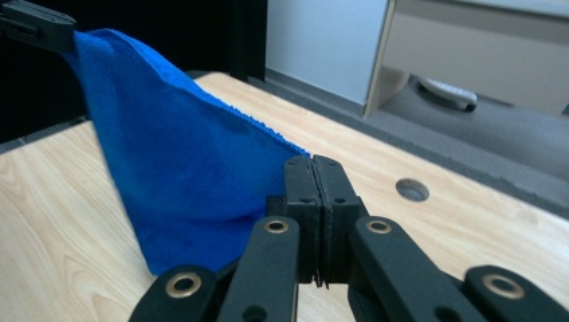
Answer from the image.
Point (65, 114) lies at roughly 1.088 m from the camera.
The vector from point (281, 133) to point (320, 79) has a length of 1.328 m.
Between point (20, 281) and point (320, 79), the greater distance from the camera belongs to point (320, 79).
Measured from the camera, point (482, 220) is 0.402 m away.
